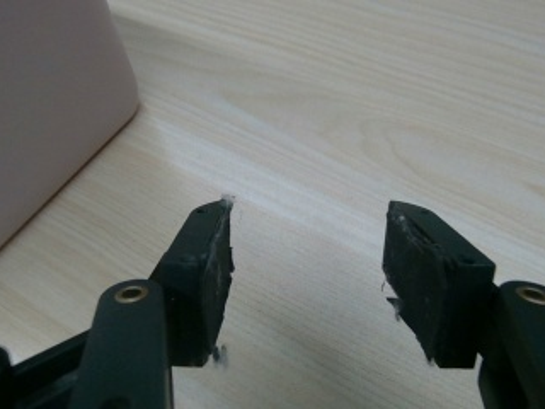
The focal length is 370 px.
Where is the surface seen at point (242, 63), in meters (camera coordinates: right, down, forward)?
(-0.017, -0.082, 0.217)

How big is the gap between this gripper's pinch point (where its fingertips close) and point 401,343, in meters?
0.06

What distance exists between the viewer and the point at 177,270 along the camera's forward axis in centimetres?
7.1

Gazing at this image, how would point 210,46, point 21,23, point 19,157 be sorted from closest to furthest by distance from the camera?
point 21,23 → point 19,157 → point 210,46

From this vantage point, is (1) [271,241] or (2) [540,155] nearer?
(1) [271,241]

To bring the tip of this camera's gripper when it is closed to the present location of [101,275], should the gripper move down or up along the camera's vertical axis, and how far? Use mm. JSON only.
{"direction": "down", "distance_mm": 22}

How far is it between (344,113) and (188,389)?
0.483 ft

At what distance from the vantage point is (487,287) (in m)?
0.07

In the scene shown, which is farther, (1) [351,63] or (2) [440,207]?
(1) [351,63]

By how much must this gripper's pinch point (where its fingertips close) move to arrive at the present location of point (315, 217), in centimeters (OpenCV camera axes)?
(0.9, -0.1, 5.1)

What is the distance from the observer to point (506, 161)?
0.18m

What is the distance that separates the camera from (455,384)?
0.13m

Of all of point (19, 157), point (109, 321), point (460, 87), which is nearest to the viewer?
point (109, 321)

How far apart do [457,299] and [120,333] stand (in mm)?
60

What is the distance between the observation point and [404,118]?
193 mm

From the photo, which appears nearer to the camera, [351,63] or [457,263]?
[457,263]

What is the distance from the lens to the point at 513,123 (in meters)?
0.19

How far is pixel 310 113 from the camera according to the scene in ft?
0.64

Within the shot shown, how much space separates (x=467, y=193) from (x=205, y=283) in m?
0.14

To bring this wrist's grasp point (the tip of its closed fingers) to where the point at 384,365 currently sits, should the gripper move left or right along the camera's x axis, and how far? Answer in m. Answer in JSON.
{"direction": "right", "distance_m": 0.030}

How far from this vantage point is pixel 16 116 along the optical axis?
5.46 inches

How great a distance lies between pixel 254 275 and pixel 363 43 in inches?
6.29

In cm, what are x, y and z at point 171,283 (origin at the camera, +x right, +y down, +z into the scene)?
(-1.9, 1.5, 7.1)

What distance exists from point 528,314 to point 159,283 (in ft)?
0.22

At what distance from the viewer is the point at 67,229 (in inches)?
6.41

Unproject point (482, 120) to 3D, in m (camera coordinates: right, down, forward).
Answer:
(0.110, -0.044, 0.191)

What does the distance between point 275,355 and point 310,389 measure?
0.02 m
